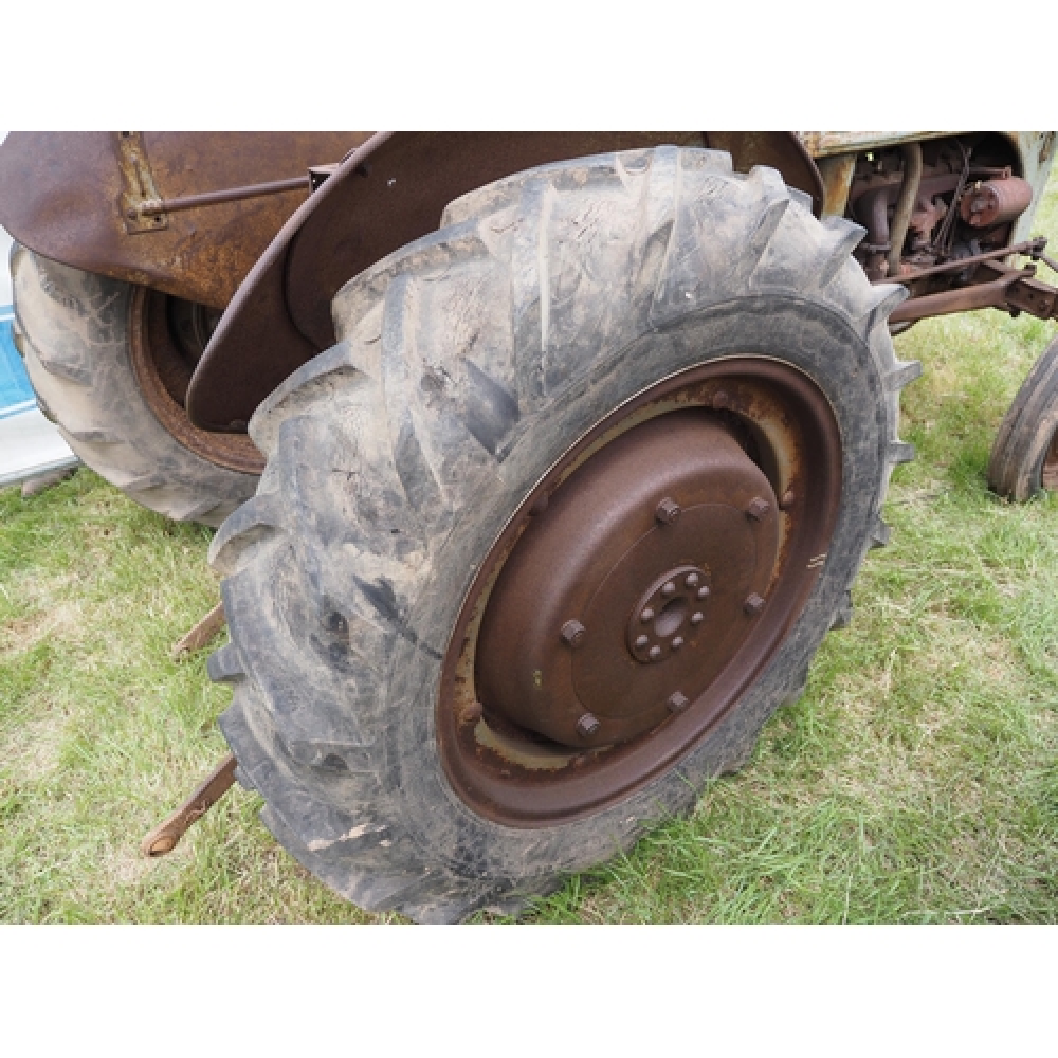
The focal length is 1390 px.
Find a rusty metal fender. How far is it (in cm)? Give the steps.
Location: (390, 221)
Edge pixels: (193, 379), (790, 138)
Size in the image = √((790 − 193)² + (379 − 138)²) = 644 px
Actual size ≈ 101.1 cm
Distance = focal length × actual size ÷ size in the image = 1390 × 101.1 ÷ 644 = 218.2 cm
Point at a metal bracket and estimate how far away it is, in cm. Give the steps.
Location: (138, 187)
Edge pixels: (128, 134), (147, 229)
Size in the image = √((147 − 128)² + (229 − 134)²) = 97 px
Actual size ≈ 17.5 cm
Distance = focal length × actual size ÷ size in the image = 1390 × 17.5 ÷ 97 = 250.8 cm
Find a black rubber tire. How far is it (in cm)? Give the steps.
Location: (470, 460)
Edge pixels: (274, 828), (737, 174)
Size in the image = √((737 − 274)² + (828 − 174)²) = 801 px
Actual size ≈ 112.7 cm
Distance = focal length × actual size ÷ size in the image = 1390 × 112.7 ÷ 801 = 195.6 cm
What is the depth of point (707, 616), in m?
2.389
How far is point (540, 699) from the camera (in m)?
2.225
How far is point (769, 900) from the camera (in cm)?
245.4
